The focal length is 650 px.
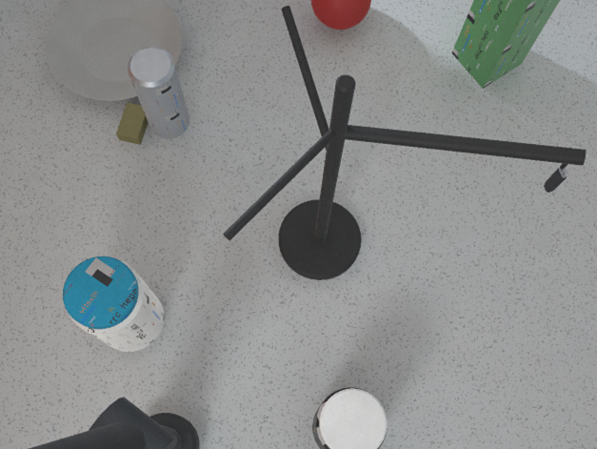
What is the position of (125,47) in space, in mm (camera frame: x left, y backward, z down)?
(237, -905, -242)

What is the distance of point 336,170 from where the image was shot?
60.4 centimetres

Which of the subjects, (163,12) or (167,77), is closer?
(167,77)

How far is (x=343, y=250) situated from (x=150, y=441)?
35.5 centimetres

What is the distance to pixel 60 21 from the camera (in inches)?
35.38

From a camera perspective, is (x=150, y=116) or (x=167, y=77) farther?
(x=150, y=116)

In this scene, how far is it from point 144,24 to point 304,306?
45.4cm

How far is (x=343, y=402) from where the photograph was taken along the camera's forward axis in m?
0.640

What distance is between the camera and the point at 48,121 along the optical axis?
2.852ft

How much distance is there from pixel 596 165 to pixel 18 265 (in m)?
0.751

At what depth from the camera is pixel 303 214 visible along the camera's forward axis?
818 mm

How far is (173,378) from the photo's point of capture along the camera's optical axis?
0.762 meters

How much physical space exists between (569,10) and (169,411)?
2.548ft

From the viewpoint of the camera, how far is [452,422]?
75.2cm

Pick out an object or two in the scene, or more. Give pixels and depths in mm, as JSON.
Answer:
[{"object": "block", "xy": [132, 124], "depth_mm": 849}, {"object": "can", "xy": [159, 91], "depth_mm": 754}, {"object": "jar", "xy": [112, 303], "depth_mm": 641}]

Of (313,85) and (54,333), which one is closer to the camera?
(313,85)

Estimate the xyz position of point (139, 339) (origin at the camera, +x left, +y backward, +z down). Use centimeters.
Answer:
(17.7, -72.6, 12.8)

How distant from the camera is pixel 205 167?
0.852 meters
